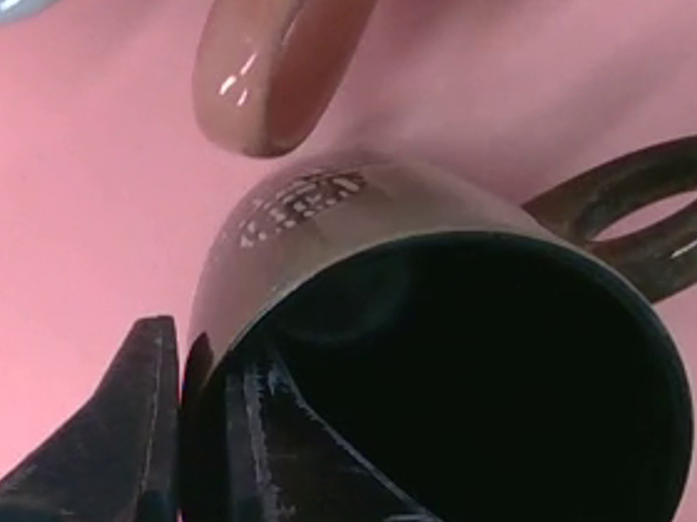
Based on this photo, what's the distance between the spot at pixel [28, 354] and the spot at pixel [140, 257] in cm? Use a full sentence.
Going straight from the spot at pixel [28, 354] to the spot at pixel [140, 257] covers 4.0 cm.
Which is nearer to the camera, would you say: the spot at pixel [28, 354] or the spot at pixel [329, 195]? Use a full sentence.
Between the spot at pixel [28, 354] and the spot at pixel [329, 195], the lens is nearest to the spot at pixel [329, 195].
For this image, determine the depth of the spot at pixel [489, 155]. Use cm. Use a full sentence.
From the lens, the spot at pixel [489, 155] is about 20.7 cm away.
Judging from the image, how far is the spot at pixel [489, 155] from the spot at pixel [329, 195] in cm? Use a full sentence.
Going straight from the spot at pixel [489, 155] to the spot at pixel [329, 195] covers 6.9 cm.
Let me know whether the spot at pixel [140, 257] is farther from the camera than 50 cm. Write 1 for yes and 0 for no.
0
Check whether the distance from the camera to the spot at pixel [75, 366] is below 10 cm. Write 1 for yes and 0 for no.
0
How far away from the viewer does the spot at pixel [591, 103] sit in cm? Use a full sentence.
The camera is separated from the spot at pixel [591, 103] by 20.2 cm.
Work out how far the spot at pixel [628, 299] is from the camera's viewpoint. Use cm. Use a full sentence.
Relative to the camera, the spot at pixel [628, 299] sits at a depth of 12.0 cm.
